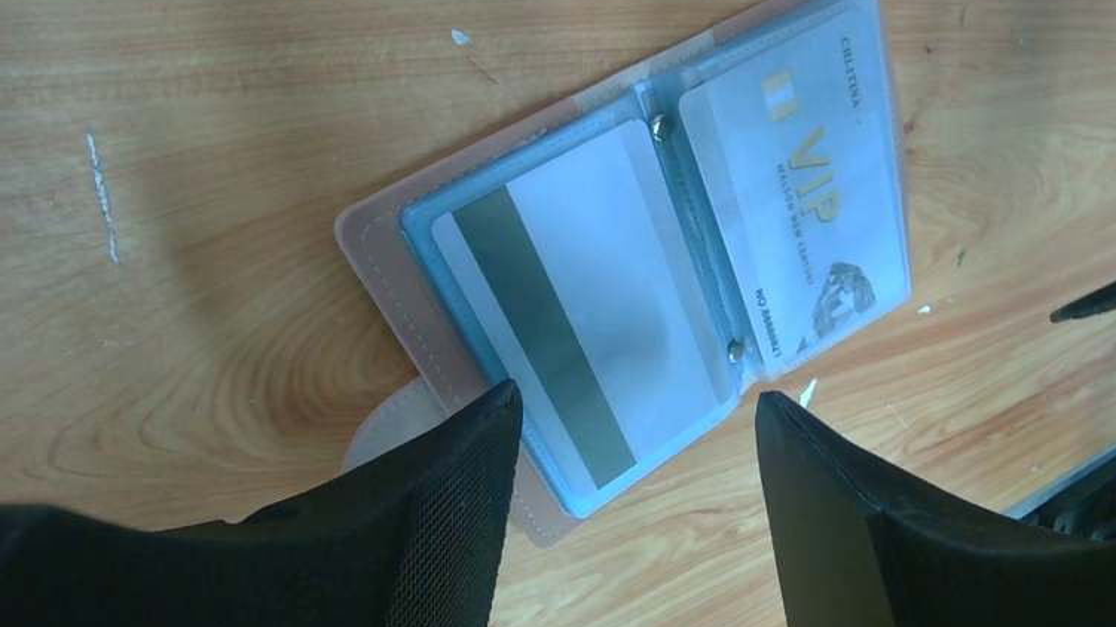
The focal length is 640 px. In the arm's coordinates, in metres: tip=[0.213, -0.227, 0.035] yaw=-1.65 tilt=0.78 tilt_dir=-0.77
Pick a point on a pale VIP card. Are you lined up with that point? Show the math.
Pale VIP card: at (794, 201)
Where the gripper would land, going straight down: (612, 380)
Gap right in the image ≈ 0.054 m
Gap up in the image ≈ 0.041 m
Image right, in the arm's axes = (cos(yaw), sin(yaw)) = (cos(-1.65), sin(-1.65)) = (-0.079, -0.997)
Image up, in the arm's axes = (-sin(yaw), cos(yaw)) = (0.997, -0.079)
Move = gap right × image right + gap up × image up = 0.054 × (-0.079, -0.997) + 0.041 × (0.997, -0.079) = (0.037, -0.057) m
Target = tip + move = (0.213, -0.227) + (0.037, -0.057) = (0.250, -0.284) m
Distance to move = √(0.037² + (-0.057)²) = 0.068 m
Lined up (within 0.02 m)? 0.068 ≥ 0.02, so no
